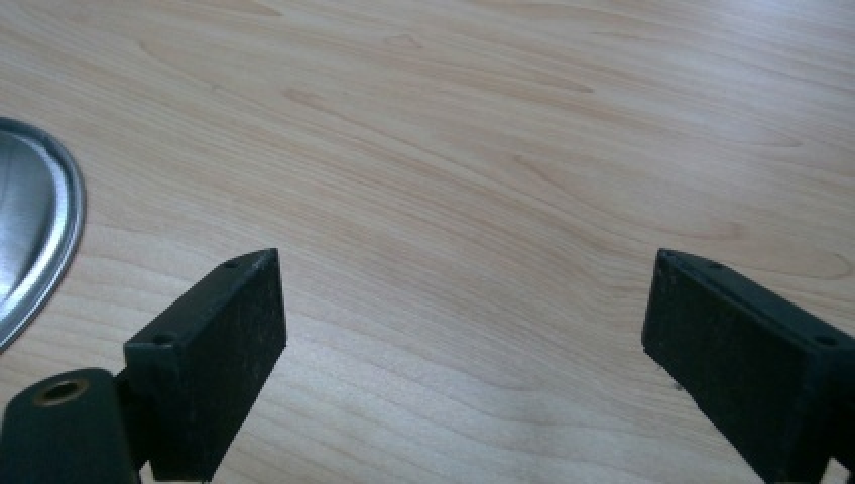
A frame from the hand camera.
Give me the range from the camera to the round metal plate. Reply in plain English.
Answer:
In this image, the depth of the round metal plate is roughly 18.2 cm.
